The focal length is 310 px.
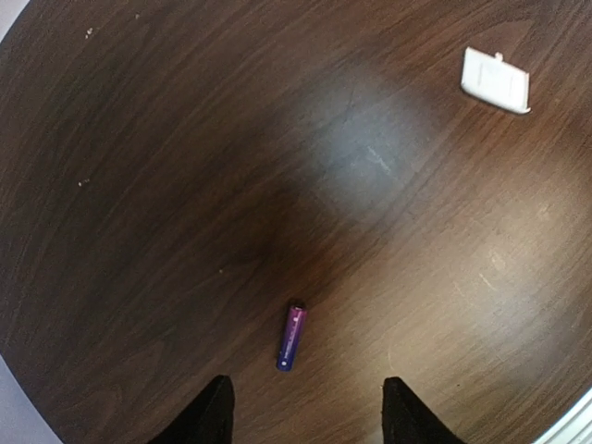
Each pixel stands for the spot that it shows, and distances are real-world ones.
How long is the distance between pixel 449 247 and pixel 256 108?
5.72 inches

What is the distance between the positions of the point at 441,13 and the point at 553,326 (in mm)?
233

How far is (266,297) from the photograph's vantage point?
18.9 centimetres

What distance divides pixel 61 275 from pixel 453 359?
1.028 feet

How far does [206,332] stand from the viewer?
0.644 feet

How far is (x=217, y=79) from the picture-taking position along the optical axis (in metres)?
0.184

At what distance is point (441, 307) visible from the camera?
0.177 meters

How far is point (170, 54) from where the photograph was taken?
0.611ft

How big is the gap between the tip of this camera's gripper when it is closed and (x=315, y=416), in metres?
0.126

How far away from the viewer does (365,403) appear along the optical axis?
187 mm

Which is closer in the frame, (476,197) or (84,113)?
(476,197)

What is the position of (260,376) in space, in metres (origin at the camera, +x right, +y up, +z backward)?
(-0.030, -0.098, -0.194)

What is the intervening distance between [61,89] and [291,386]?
1.024ft

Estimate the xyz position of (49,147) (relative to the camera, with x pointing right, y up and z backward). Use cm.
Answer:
(-22.5, 7.4, -20.5)

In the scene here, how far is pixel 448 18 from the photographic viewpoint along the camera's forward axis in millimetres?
163

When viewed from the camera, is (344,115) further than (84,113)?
No

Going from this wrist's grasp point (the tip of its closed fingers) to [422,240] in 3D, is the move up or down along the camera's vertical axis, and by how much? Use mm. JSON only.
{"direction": "up", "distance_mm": 48}

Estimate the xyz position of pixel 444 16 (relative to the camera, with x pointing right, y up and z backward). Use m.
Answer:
(0.095, 0.147, -0.163)

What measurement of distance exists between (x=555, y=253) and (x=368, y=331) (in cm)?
14.1

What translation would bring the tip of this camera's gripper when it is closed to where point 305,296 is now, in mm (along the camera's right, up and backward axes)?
(0, 14, -93)

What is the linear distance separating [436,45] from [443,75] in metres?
0.022

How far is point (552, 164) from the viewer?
161mm

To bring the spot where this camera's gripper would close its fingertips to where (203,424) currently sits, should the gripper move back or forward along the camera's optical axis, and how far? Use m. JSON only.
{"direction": "back", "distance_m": 0.027}

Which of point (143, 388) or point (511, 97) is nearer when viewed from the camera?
point (511, 97)

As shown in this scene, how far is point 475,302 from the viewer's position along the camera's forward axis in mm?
175
